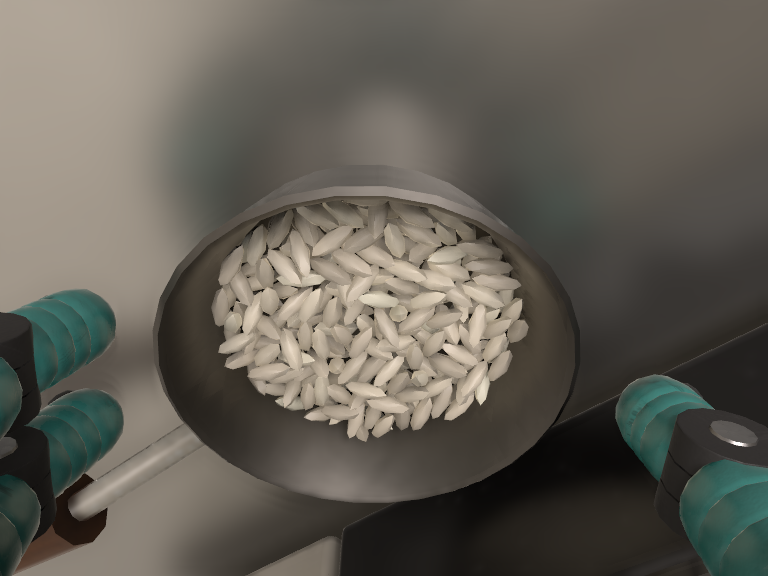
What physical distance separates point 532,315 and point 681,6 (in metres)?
0.07

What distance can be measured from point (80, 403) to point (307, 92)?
81 millimetres

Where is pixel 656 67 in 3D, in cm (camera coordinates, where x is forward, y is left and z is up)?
(12.4, -5.8, 4.7)

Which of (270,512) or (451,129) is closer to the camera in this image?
(451,129)

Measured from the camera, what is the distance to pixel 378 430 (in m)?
0.17

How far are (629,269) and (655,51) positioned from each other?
0.06 meters

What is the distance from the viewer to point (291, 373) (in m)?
0.16

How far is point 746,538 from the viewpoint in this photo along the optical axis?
0.08 metres

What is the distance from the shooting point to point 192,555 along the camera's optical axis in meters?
0.24

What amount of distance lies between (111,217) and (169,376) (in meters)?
0.04

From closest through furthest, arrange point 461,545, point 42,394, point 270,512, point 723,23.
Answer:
point 723,23, point 461,545, point 42,394, point 270,512

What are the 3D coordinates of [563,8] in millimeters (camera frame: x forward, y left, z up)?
(118, -36, 56)

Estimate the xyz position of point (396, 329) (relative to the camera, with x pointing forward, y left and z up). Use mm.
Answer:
(151, -3, -11)

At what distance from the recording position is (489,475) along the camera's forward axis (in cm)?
15.9

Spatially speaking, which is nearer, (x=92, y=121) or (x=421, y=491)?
(x=92, y=121)

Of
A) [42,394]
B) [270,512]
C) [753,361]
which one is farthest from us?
[270,512]

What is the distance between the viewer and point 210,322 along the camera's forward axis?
6.00 inches

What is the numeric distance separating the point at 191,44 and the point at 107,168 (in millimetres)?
38

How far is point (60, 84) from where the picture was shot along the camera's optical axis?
127 millimetres

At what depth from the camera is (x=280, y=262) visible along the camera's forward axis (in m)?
0.14

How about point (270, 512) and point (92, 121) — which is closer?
point (92, 121)

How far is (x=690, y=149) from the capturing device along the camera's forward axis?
0.13m

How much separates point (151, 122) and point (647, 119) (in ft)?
0.37
